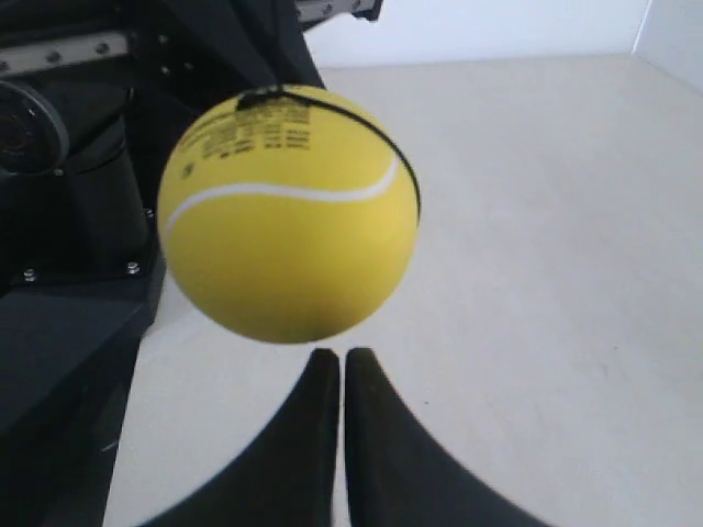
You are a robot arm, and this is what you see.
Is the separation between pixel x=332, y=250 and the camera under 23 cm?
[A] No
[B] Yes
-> [B] Yes
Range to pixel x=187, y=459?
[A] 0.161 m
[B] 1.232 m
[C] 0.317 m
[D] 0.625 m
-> [C] 0.317 m
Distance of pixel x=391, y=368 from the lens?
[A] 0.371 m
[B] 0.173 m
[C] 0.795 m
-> [A] 0.371 m
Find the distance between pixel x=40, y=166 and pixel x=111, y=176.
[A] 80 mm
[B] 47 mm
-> [B] 47 mm
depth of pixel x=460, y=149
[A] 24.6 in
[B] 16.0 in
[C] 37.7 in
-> [A] 24.6 in
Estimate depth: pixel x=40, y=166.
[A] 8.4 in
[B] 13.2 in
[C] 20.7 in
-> [B] 13.2 in
